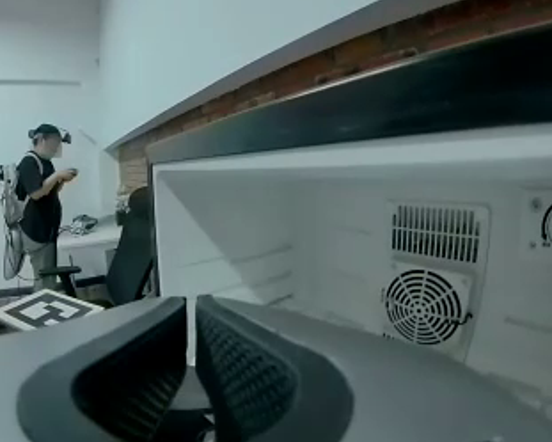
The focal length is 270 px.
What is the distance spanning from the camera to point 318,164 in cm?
9.8

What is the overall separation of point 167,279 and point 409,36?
53.3 centimetres

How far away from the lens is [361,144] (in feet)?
0.271

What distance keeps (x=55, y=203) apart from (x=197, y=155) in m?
1.982

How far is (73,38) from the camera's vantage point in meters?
1.707

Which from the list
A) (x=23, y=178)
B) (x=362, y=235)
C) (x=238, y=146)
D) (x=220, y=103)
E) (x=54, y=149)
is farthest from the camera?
(x=54, y=149)

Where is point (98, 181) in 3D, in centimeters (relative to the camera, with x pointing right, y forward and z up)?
(-172.2, 222.5, 34.0)

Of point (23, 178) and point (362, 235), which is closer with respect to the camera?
point (362, 235)

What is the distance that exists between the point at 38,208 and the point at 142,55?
128.4 cm

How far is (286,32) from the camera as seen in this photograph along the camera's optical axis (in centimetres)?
43.0

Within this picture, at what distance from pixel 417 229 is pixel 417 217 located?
0.012m

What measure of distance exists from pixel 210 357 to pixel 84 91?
2864 mm

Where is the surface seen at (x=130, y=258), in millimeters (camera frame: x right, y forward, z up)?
(-737, 1266, -220)

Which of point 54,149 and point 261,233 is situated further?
point 54,149

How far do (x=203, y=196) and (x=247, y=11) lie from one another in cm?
47.9

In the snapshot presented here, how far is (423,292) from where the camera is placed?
10.86 inches

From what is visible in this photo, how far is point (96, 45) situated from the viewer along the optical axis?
188.8 centimetres

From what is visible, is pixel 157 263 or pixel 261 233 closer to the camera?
pixel 157 263

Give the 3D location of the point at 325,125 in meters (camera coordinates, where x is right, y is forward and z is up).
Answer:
(0.018, 0.090, 0.032)

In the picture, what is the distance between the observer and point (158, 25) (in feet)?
2.717

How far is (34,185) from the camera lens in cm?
127.5

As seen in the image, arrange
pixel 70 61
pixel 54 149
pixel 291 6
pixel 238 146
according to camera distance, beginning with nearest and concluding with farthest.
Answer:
pixel 238 146 → pixel 291 6 → pixel 54 149 → pixel 70 61

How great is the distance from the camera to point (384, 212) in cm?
30.1
